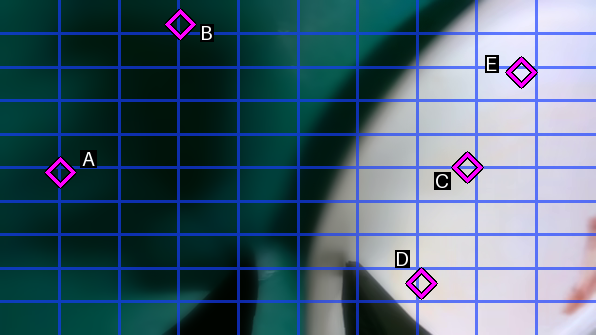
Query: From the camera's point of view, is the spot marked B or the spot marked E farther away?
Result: the spot marked E
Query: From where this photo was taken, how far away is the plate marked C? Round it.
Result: about 10 centimeters
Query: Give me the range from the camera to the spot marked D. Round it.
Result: about 12 centimeters
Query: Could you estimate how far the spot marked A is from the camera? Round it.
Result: about 7 centimeters
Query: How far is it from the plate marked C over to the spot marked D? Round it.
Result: about 5 centimeters
